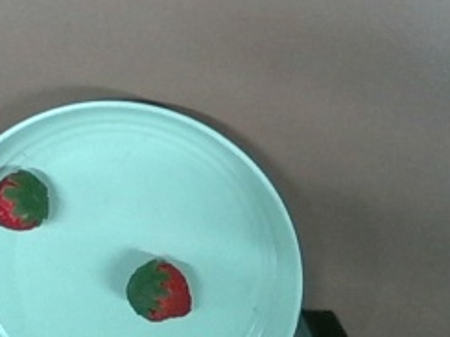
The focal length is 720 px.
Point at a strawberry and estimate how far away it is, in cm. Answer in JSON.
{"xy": [157, 288], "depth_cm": 37.1}
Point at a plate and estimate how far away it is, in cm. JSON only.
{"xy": [43, 330], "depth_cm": 40.6}
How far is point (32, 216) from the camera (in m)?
0.37
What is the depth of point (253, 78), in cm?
38.0
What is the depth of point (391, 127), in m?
0.38
